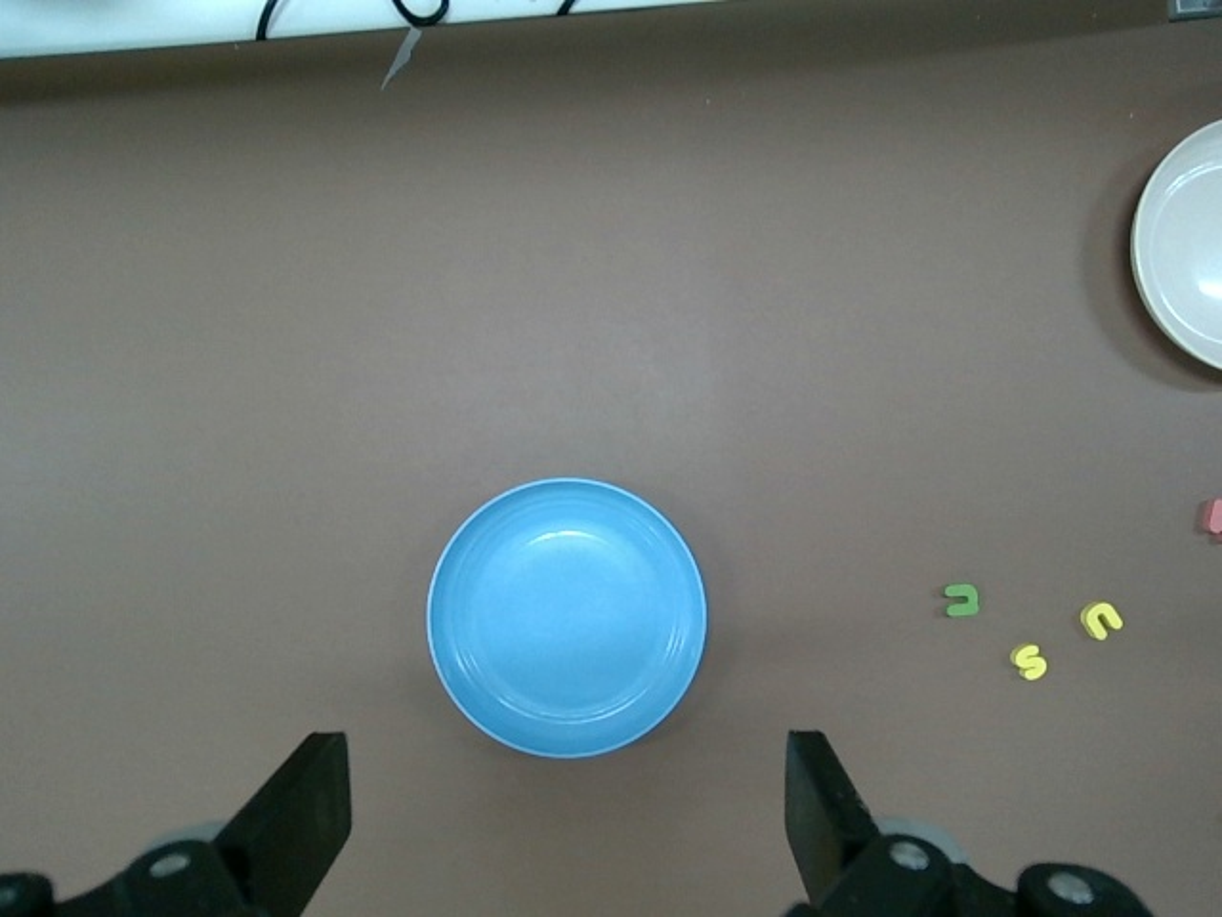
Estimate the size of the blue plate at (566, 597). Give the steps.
Real span ≈ 19.9 cm
Edge pixels: (567, 480), (567, 757)
Apparent span = 757 - 480 = 277 px
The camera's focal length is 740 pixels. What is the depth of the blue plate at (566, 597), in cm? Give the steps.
Depth = focal length · real span / apparent span = 740 · 19.9 / 277 = 53.2 cm
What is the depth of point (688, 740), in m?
0.548
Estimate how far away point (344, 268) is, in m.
0.561
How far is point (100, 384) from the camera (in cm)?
55.5
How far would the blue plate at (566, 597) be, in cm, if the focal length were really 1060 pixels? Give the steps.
Depth = focal length · real span / apparent span = 1060 · 19.9 / 277 = 76.2 cm
